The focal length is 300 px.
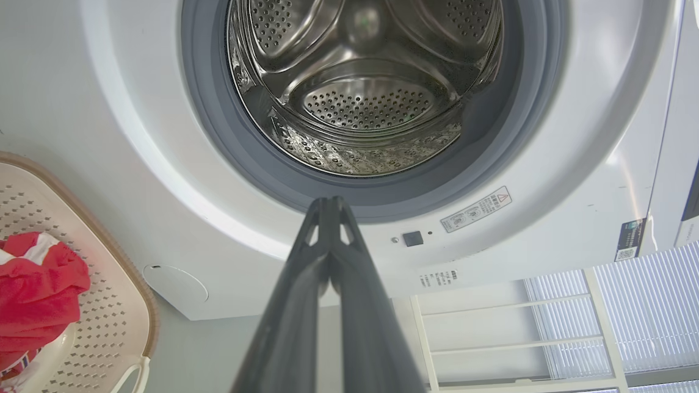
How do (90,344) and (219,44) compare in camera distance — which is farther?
(90,344)

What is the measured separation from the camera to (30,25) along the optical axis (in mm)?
253

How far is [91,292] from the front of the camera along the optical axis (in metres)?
0.378

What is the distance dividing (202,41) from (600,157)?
1.290ft

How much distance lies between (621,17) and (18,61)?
559mm

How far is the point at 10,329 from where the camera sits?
0.840 feet

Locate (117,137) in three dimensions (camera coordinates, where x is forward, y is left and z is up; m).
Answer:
(0.319, 0.261, 0.067)

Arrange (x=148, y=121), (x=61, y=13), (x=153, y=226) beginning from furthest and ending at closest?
(x=153, y=226), (x=148, y=121), (x=61, y=13)

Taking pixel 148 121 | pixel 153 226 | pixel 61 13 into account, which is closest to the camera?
pixel 61 13

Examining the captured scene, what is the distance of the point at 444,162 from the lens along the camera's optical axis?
37.1 centimetres

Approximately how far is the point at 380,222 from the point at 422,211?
5.1cm

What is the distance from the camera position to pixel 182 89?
300mm

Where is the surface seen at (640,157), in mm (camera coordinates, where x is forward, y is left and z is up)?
(275, -268, 36)

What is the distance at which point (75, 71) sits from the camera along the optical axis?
0.908 ft

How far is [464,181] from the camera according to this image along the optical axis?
337 millimetres

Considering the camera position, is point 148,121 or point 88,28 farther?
point 148,121

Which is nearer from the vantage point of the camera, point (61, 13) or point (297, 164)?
point (61, 13)

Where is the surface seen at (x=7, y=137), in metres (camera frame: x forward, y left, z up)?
(0.339, 0.435, 0.075)

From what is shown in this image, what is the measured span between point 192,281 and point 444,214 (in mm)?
396

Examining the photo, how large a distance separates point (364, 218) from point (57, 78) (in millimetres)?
367

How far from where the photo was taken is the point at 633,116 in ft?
0.844

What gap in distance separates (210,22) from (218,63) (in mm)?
36

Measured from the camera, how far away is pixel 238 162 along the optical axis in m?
0.345
